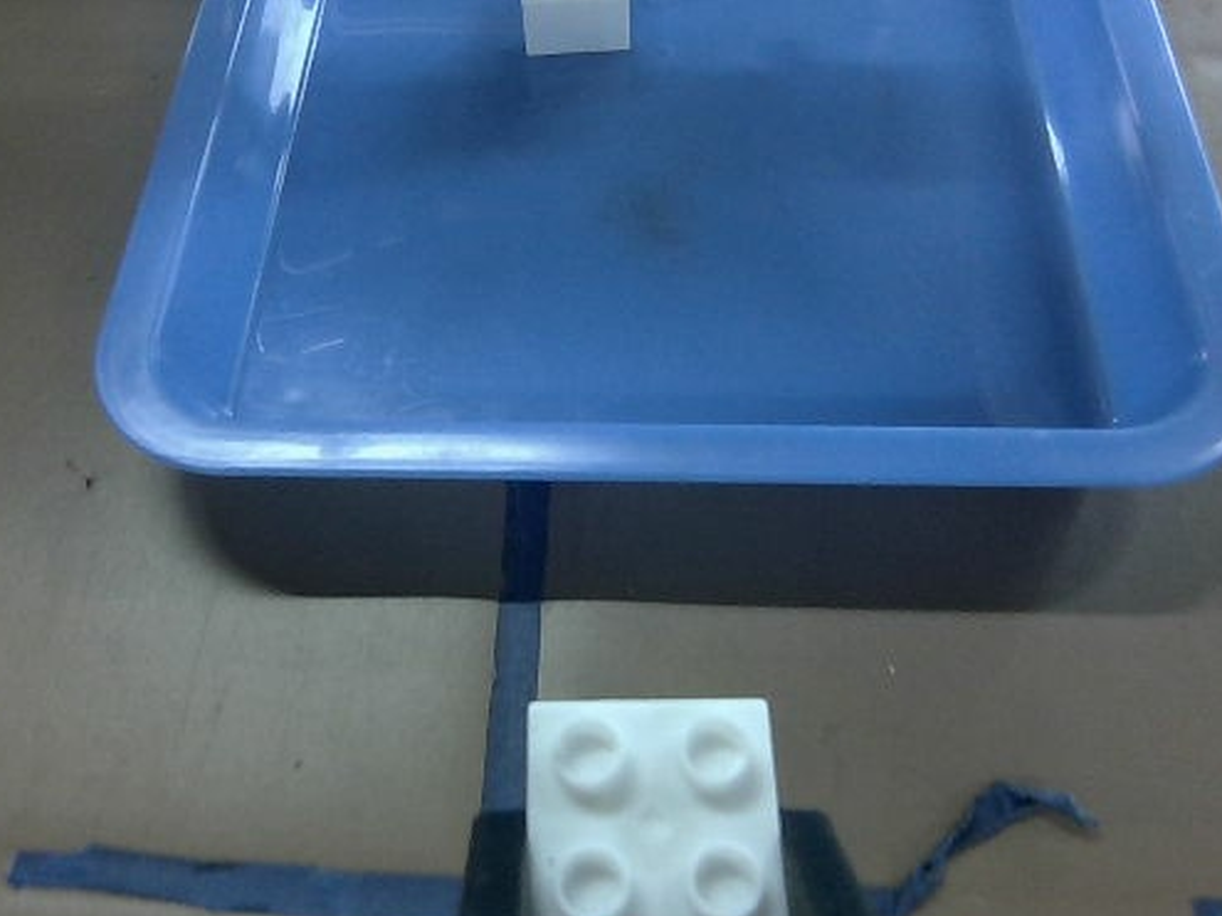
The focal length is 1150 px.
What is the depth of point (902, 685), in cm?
24.7
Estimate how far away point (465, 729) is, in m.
0.247
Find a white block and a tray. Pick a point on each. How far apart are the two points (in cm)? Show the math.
White block: pixel (650, 793), depth ≈ 14.6 cm
Tray: pixel (875, 223), depth ≈ 31.3 cm
Difference across the image ≈ 13.1 cm
Depth difference = 31.3 - 14.6 = 16.7 cm
Distance = sqrt(difference across the image^2 + depth difference^2) = sqrt(13.1^2 + 16.7^2) = 21.2 cm
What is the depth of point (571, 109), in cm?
34.1
